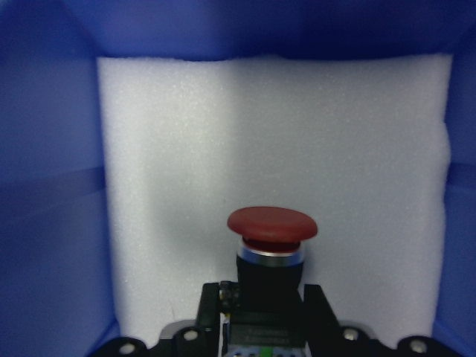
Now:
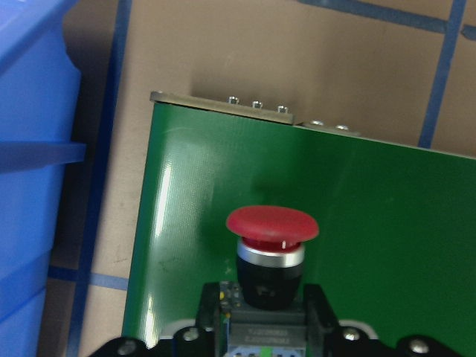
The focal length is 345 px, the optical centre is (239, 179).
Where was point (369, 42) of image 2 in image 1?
out of view
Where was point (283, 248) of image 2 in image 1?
moved
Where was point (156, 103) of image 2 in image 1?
out of view
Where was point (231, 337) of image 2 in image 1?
moved
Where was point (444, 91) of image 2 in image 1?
out of view
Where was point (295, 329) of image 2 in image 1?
moved
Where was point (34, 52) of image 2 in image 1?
out of view
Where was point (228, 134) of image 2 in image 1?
out of view
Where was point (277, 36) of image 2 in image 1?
out of view
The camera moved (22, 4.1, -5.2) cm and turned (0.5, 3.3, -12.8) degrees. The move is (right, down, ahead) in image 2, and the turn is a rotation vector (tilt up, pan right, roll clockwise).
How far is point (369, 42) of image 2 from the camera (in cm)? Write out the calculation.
Match in image 1: out of view, so can't triangulate
Depth ≈ 25.5 cm
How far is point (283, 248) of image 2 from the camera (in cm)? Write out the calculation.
Match in image 1: it moved, so can't triangulate
Depth ≈ 13.7 cm
